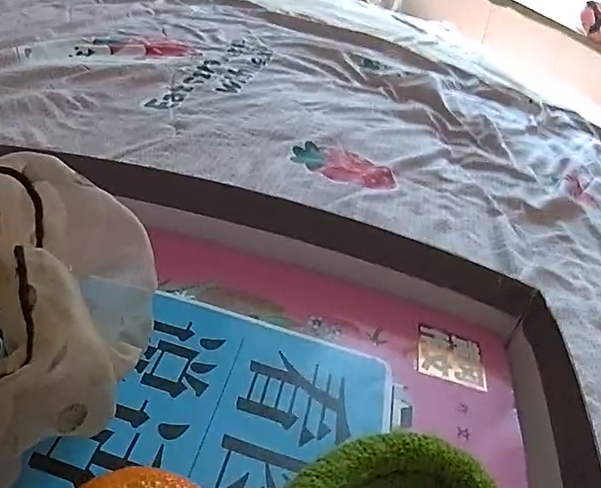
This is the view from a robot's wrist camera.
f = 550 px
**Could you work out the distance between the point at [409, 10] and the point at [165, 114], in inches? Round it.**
98in

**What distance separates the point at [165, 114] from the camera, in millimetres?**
390mm

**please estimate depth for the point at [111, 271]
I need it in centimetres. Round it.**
14cm

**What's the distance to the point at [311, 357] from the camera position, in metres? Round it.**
0.20m

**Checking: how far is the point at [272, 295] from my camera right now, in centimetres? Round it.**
23cm

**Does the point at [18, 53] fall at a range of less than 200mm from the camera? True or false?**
false

